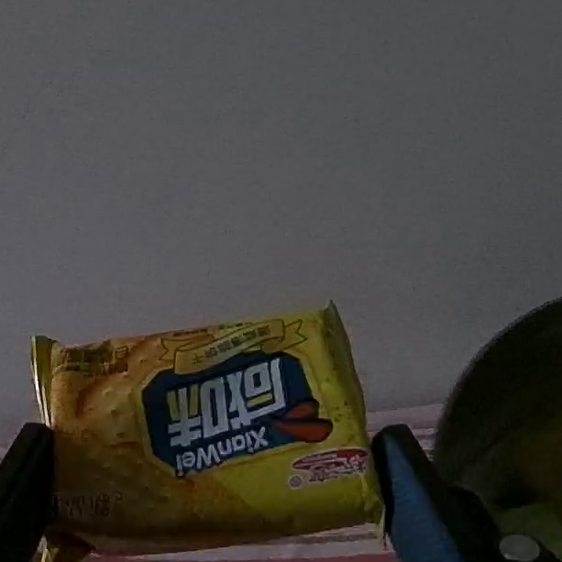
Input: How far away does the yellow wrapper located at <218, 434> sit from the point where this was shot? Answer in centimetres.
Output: Roughly 9.9 cm from the viewpoint.
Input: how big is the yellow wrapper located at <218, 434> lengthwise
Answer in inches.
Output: Probably 2.3 in.
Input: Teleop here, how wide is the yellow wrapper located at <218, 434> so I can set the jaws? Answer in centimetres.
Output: 4.1 cm wide.
